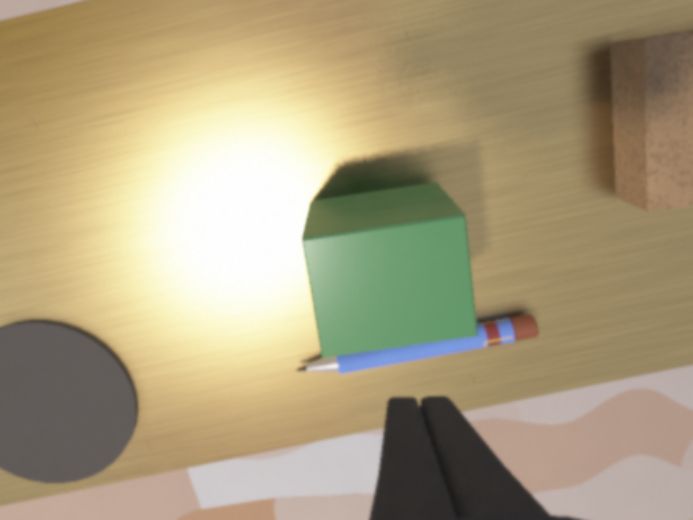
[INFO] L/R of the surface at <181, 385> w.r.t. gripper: left
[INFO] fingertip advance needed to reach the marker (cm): 15.1
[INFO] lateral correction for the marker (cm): 6.1 to the right
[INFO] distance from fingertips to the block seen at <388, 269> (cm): 9.8
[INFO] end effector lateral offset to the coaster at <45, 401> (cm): 18.1 to the left
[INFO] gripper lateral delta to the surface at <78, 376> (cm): 16.1 to the left
